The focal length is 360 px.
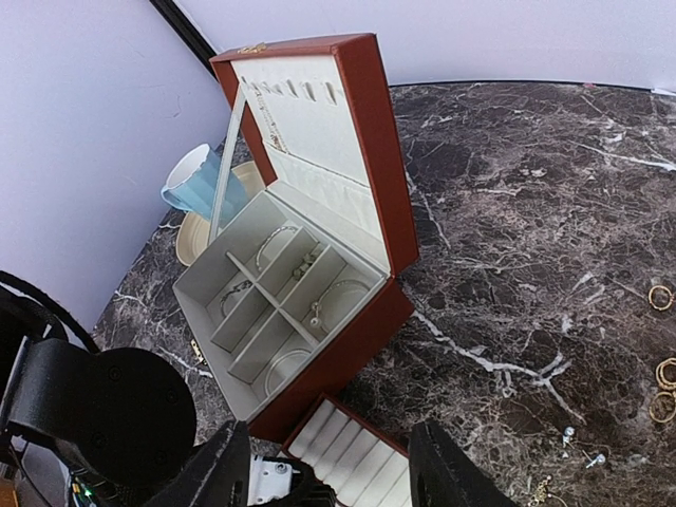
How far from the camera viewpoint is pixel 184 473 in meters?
0.065

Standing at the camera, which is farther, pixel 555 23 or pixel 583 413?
pixel 555 23

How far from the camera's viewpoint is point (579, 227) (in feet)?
0.884

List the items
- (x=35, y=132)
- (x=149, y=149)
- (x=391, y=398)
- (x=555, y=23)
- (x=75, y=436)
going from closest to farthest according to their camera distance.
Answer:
1. (x=75, y=436)
2. (x=391, y=398)
3. (x=555, y=23)
4. (x=35, y=132)
5. (x=149, y=149)

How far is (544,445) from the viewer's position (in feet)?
0.649

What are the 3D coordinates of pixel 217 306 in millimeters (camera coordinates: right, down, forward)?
(-140, 66, 440)

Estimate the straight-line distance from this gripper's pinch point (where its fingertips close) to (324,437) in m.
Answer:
0.194

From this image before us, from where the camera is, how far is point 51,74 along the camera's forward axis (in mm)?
489

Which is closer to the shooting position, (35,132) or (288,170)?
(288,170)

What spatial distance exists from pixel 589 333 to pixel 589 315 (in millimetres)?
15

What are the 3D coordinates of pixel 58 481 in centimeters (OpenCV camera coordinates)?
(-46.2, 38.9, 41.5)

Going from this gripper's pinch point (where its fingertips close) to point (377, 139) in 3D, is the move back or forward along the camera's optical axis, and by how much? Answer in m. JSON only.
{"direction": "forward", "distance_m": 0.110}

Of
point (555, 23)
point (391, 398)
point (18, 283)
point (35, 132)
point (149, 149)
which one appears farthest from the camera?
point (149, 149)

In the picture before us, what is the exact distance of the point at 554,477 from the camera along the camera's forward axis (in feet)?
0.593

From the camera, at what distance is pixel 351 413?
263 mm

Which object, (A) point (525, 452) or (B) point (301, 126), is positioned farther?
(B) point (301, 126)

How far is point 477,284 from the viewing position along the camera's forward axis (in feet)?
0.970

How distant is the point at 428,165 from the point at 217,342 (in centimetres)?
31.0

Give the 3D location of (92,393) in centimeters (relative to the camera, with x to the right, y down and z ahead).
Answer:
(-8.4, 5.0, 10.4)

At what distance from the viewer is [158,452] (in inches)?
4.54

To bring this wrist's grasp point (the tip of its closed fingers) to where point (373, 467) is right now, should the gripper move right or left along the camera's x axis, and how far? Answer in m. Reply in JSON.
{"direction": "right", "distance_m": 0.033}

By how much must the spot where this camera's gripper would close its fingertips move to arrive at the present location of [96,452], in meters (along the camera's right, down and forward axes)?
(-0.082, 0.018, 0.003)

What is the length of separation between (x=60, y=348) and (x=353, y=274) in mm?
288

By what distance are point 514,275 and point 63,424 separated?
317mm

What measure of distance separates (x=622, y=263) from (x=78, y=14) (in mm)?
921

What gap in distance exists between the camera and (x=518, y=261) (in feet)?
0.940

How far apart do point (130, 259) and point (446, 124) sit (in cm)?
65.9
